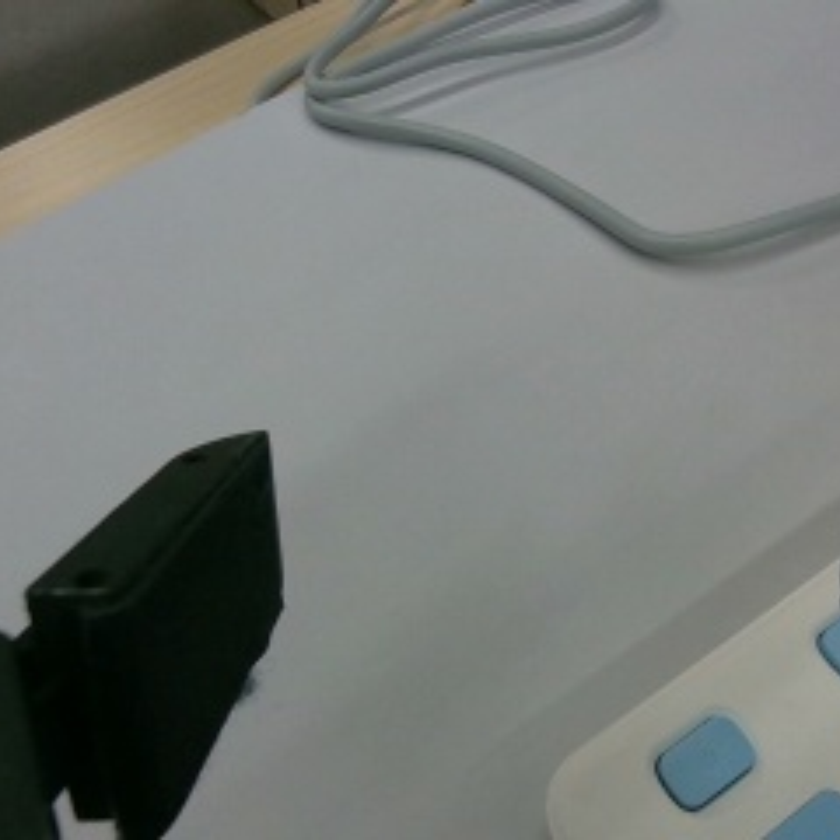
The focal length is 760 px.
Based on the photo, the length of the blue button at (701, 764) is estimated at 18 mm.
